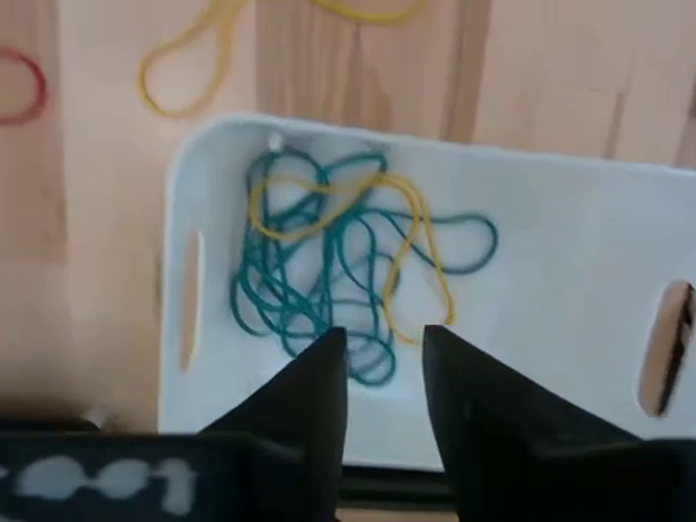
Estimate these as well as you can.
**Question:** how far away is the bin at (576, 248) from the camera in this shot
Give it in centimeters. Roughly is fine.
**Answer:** Estimated at 24 cm.

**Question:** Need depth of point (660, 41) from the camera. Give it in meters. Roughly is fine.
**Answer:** 0.22 m from the camera.

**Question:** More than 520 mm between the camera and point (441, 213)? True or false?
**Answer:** False

